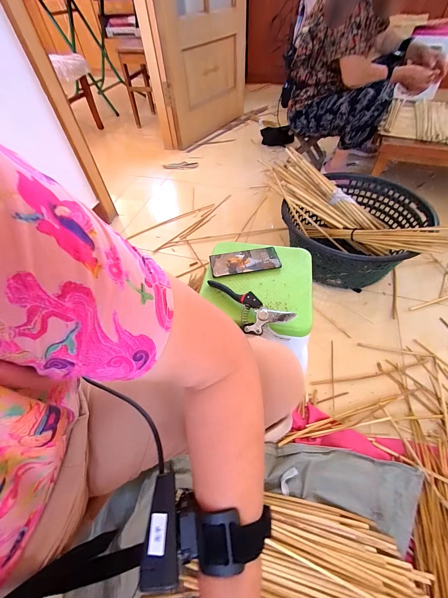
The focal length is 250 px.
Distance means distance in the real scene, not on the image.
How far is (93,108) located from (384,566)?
9.832 ft

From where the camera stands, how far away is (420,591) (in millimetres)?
453

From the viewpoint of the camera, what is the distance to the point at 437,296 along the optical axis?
894 millimetres

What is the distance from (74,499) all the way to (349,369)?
0.724 metres

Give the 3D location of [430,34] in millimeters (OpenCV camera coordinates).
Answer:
(1331, -1701, 1599)

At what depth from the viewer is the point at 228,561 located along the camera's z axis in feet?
0.561

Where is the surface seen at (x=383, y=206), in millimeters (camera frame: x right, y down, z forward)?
(650, -376, 1016)

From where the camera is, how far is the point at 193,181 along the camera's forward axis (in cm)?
145.7

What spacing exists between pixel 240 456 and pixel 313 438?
21.25 inches

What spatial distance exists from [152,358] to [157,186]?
1.657m

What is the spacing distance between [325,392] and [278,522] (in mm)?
332

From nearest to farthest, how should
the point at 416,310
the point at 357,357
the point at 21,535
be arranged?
the point at 21,535
the point at 357,357
the point at 416,310

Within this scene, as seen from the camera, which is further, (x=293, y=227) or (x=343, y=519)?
(x=293, y=227)

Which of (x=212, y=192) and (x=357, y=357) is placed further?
(x=212, y=192)

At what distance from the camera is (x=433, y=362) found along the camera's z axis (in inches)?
29.53

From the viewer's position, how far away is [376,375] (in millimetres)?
734

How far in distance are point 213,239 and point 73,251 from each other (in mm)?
1055

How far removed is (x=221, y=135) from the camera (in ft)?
6.244

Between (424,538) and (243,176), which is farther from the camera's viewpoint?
(243,176)

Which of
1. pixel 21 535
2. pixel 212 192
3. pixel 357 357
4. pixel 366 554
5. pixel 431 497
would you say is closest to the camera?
pixel 21 535

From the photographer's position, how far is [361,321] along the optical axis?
851 millimetres

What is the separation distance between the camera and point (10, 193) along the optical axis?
0.090m

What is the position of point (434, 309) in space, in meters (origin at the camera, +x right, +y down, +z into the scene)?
(0.732, 0.036, 0.864)
